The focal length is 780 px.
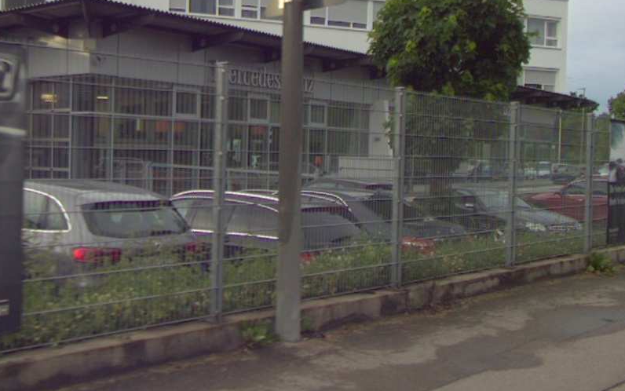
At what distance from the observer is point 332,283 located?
718 centimetres

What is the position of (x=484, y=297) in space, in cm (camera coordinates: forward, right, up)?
(882, 173, -101)

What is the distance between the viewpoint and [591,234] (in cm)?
1204

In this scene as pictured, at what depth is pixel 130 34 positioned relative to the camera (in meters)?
20.2

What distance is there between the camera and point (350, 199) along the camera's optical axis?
7.20 m

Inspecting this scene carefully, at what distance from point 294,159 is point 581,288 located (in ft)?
16.3

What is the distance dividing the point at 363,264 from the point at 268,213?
1.64 metres

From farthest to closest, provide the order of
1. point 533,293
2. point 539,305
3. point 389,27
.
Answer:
point 389,27
point 533,293
point 539,305

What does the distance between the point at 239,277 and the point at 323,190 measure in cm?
102

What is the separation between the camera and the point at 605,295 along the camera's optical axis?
9.55m

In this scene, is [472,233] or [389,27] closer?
[472,233]

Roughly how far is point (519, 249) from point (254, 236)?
4.80m

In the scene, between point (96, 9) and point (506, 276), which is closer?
point (506, 276)

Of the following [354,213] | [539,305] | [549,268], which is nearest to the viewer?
[354,213]

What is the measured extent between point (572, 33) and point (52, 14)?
38494mm

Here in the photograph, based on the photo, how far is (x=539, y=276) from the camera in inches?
405

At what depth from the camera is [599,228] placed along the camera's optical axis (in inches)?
495

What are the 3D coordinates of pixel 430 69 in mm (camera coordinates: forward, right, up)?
(12787, 1765, 1899)

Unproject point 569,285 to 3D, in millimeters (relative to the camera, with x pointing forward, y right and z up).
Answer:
(10079, 2910, -996)

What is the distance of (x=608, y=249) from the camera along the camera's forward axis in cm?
1197

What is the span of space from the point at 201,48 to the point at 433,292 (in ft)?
52.4

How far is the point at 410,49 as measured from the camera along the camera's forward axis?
42.1ft

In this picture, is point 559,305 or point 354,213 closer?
point 354,213
